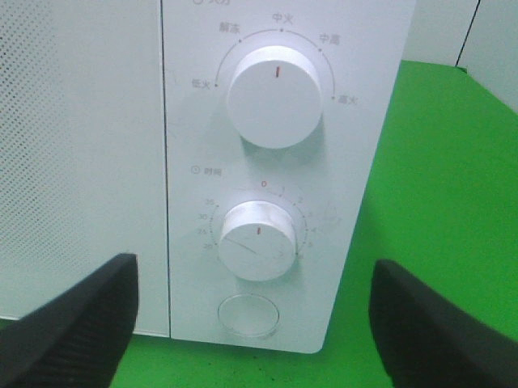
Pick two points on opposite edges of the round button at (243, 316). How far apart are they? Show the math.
Physical span ≈ 3.5 cm
Edge pixels: (218, 316), (278, 316)
Span in pixels = 278 − 218 = 60 px
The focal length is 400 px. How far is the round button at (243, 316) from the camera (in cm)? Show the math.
Distance from the camera = focal length × physical span ÷ span in pixels = 400 × 3.5 ÷ 60 = 23.3 cm
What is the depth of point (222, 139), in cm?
18.2
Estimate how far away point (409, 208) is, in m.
0.43
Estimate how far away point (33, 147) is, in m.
0.19
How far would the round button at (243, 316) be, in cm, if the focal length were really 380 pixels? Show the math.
Distance from the camera = focal length × physical span ÷ span in pixels = 380 × 3.5 ÷ 60 = 22.2 cm
